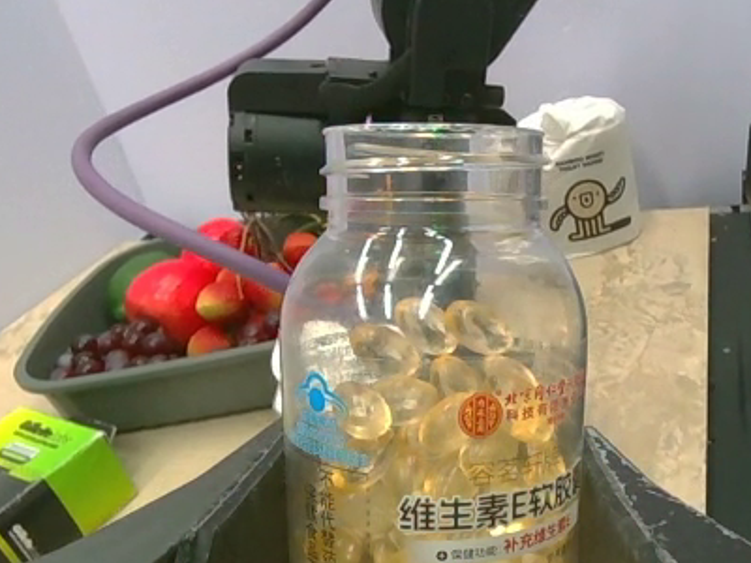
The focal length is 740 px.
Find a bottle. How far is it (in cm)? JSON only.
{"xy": [432, 327], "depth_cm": 10.7}
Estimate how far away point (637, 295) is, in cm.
58.6
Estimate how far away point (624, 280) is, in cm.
61.1
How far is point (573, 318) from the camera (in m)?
0.12
